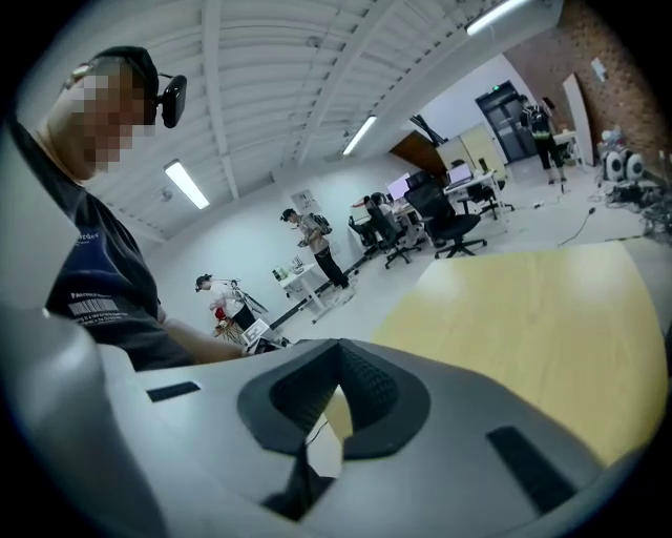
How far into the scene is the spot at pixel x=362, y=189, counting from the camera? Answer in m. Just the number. 4.070
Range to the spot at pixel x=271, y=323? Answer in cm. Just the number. 305.3
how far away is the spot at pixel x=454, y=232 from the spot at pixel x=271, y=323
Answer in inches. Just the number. 134.1
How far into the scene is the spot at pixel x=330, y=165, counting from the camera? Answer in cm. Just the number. 375.1
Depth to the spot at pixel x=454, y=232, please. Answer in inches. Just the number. 53.2
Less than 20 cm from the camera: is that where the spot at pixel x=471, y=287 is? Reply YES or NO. NO
